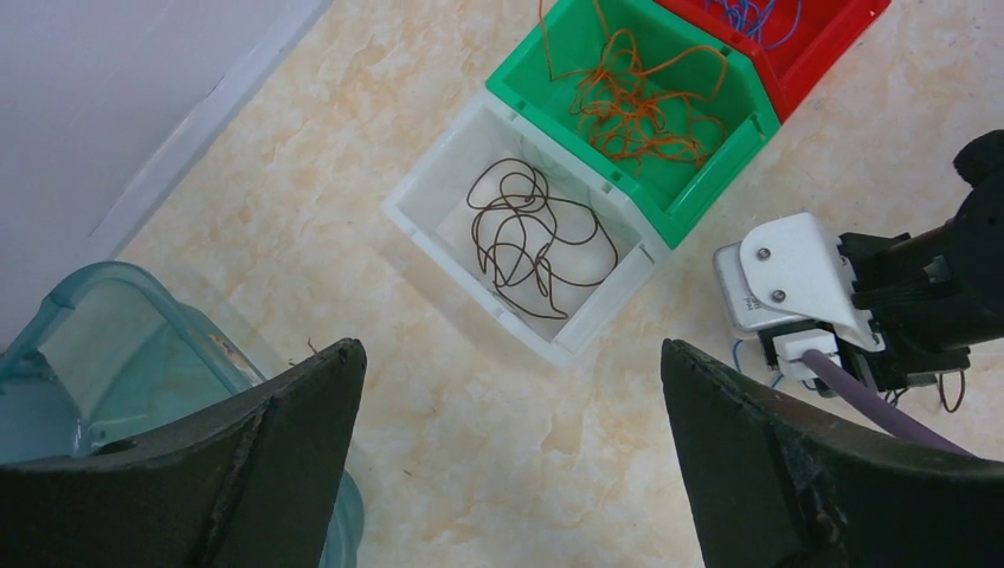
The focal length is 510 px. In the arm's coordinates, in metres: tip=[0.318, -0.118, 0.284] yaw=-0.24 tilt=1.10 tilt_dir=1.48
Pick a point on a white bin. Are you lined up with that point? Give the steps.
White bin: pixel (489, 135)
Where the gripper would land if lowered straight down: (605, 377)
Offset right in the picture ≈ -0.080 m
Offset up in the picture ≈ 0.188 m
Picture right, in the arm's axes = (cos(yaw), sin(yaw)) = (cos(-0.24), sin(-0.24)) = (0.971, -0.238)
Picture up, in the arm's axes = (-sin(yaw), cos(yaw)) = (0.238, 0.971)
Move = offset right · picture right + offset up · picture up = -0.080 · (0.971, -0.238) + 0.188 · (0.238, 0.971) = (-0.033, 0.202) m
Target = tip + move = (0.318, -0.118) + (-0.033, 0.202) = (0.285, 0.084) m
Distance to move = √((-0.033)² + 0.202²) = 0.205 m
Lined up (within 0.02 m)? 0.205 ≥ 0.02, so no
